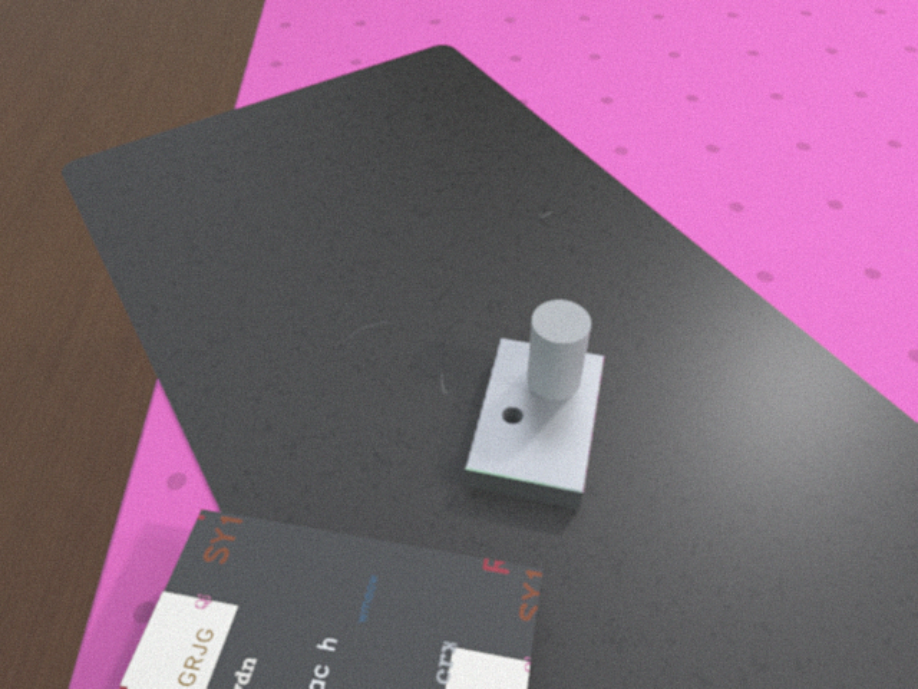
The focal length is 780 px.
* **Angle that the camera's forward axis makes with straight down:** 41°
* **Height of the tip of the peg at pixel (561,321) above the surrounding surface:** 0.03 m
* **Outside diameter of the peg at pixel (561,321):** 0.02 m
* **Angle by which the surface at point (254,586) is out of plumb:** 90°
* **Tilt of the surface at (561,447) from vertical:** 90°
